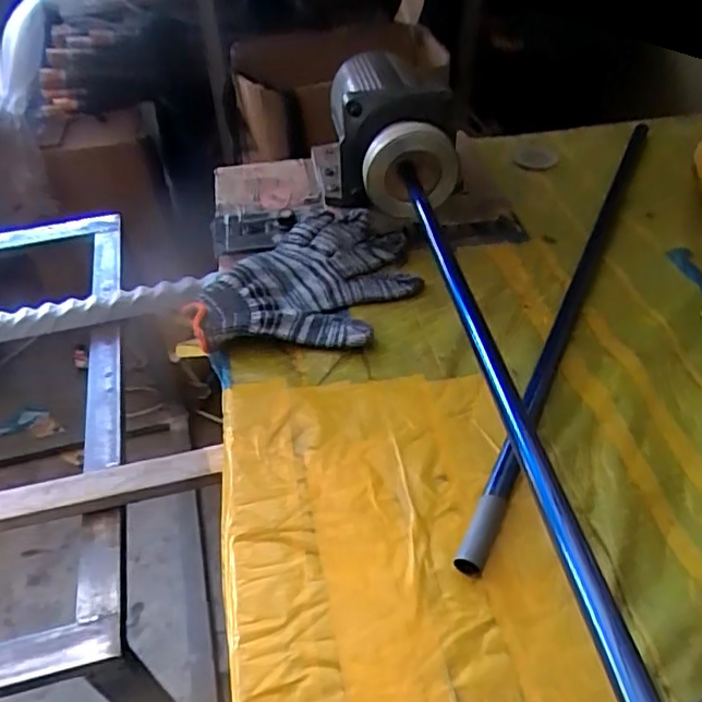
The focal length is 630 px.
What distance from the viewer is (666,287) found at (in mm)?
484

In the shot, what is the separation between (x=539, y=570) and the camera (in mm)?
333

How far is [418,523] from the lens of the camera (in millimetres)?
354

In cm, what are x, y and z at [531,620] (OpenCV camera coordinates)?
(9.1, 13.6, 31.7)

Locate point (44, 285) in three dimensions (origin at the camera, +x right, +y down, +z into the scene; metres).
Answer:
(-0.556, -0.120, 1.140)

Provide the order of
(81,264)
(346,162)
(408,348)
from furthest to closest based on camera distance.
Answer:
(81,264) → (346,162) → (408,348)

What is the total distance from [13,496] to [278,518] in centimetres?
39.1

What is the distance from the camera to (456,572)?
0.332 m

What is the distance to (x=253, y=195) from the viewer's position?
2.011 feet

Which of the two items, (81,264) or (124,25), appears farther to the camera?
(124,25)

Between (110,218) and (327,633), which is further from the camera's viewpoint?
(110,218)

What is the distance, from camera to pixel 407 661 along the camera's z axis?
0.304 meters

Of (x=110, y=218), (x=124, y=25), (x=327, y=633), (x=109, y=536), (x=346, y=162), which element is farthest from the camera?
(x=124, y=25)

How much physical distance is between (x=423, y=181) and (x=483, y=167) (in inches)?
6.09

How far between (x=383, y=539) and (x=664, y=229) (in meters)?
0.368

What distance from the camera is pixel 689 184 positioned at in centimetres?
56.9

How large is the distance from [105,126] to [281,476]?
3.932 feet

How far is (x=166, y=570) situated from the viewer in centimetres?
108.5

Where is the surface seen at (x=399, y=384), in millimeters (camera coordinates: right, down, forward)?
(33, 22, 423)

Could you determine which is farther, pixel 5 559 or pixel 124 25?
pixel 124 25

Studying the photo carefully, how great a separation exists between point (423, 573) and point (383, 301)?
215 millimetres

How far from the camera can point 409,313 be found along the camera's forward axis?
47.8 cm

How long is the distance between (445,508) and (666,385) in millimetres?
180
